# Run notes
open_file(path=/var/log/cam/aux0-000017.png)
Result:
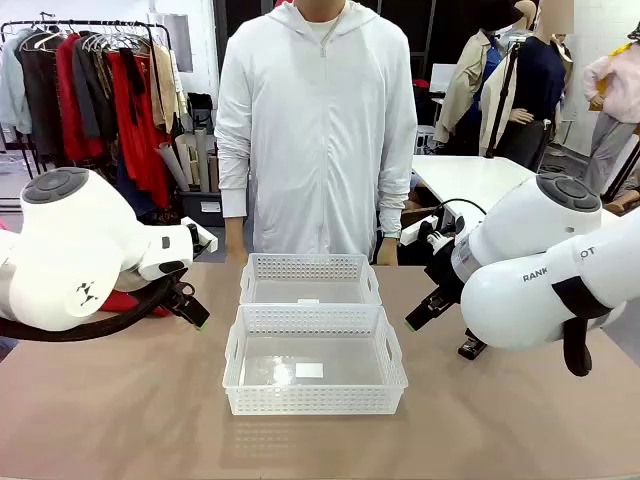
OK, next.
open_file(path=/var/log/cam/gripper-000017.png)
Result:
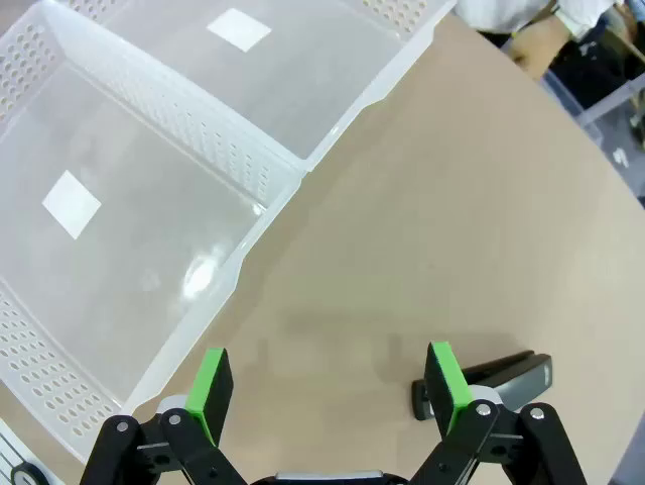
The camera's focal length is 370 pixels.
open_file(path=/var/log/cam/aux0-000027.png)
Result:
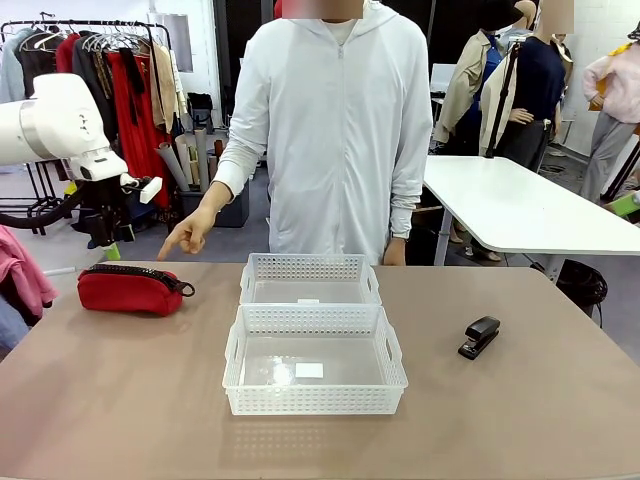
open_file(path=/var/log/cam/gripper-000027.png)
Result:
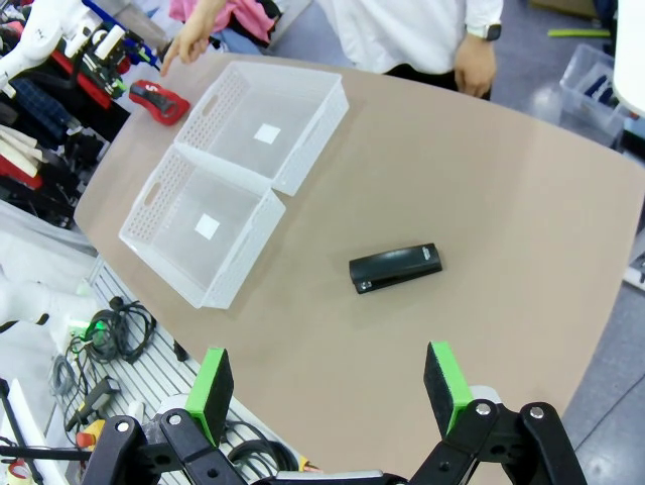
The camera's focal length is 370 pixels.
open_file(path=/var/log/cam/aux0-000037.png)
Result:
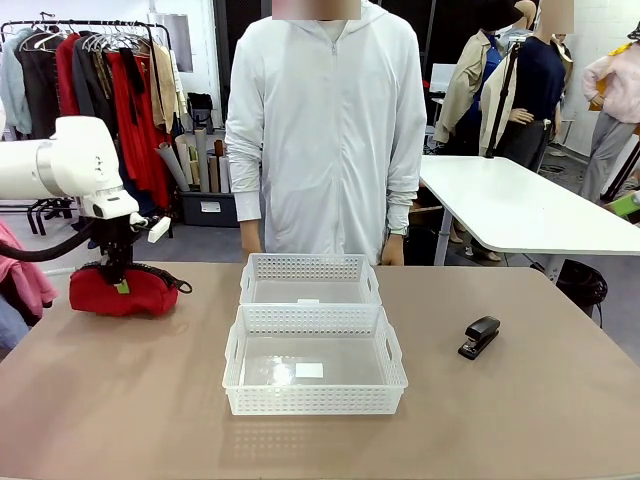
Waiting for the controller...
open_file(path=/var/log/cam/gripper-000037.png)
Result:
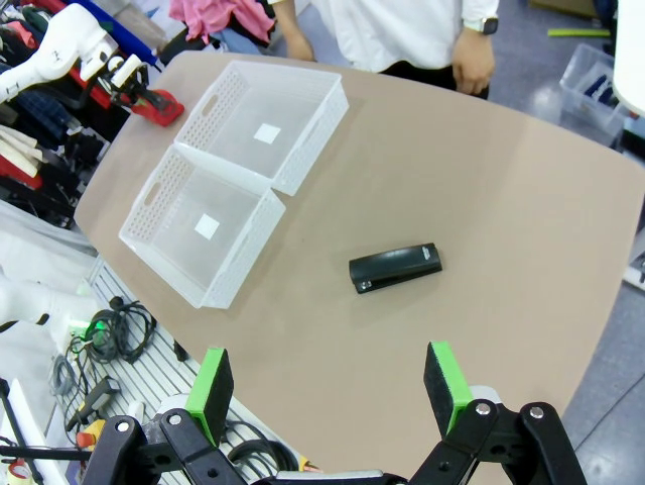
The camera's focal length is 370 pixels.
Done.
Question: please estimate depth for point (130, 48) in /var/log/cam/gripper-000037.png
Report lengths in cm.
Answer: 155.8 cm

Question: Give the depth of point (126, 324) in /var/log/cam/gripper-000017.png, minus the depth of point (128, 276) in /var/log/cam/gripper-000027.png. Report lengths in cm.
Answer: -47.0 cm

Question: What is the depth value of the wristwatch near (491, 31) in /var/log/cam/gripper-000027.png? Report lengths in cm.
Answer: 53.1 cm

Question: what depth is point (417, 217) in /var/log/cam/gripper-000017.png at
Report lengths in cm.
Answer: 28.3 cm

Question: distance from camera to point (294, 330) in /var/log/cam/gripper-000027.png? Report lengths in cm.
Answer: 52.0 cm

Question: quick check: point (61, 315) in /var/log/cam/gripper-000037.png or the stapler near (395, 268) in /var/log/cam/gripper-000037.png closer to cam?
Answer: The stapler near (395, 268) in /var/log/cam/gripper-000037.png

